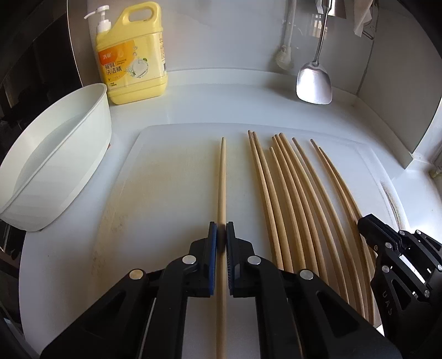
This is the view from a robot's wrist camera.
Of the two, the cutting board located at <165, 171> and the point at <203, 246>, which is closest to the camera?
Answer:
The point at <203, 246>.
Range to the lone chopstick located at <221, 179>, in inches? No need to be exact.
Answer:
About 6 inches.
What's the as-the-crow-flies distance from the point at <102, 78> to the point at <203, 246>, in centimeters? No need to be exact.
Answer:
About 39 centimeters.
